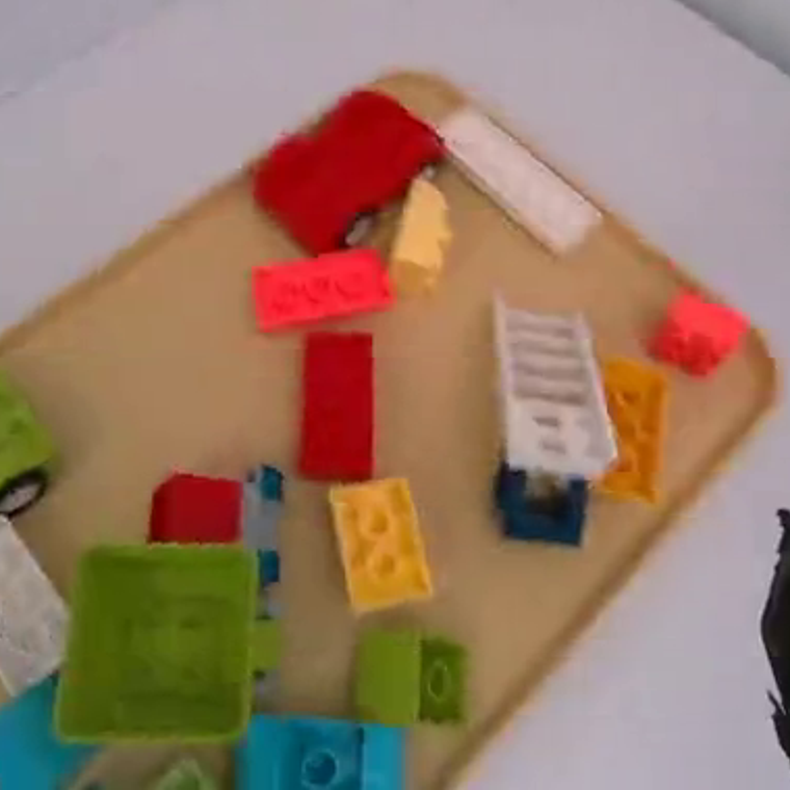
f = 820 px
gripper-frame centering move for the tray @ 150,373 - Left by 10 cm and down by 12 cm.
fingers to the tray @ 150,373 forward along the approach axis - 25 cm.
